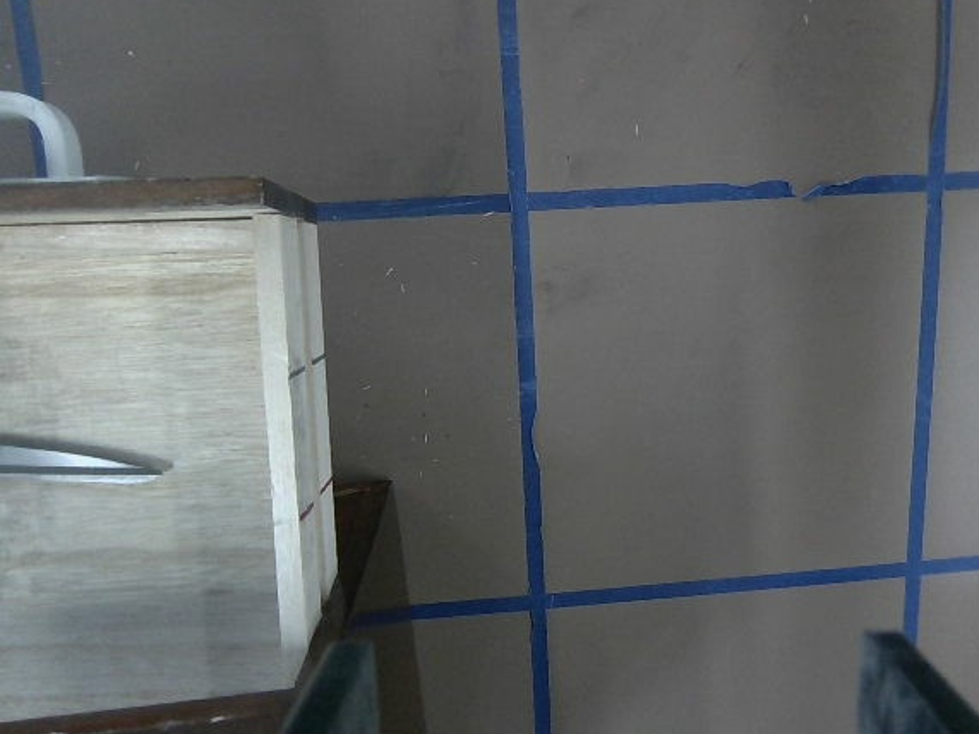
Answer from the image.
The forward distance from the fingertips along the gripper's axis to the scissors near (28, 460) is 6.2 inches.
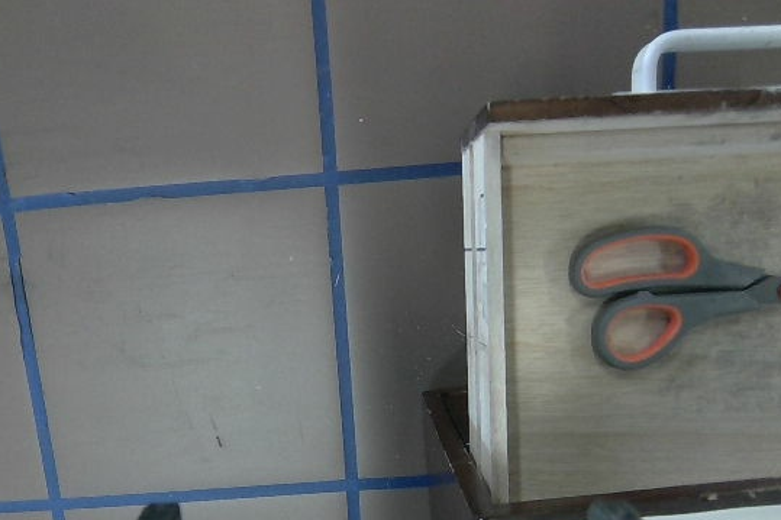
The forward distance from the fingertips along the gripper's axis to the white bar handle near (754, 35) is 8.4 inches.
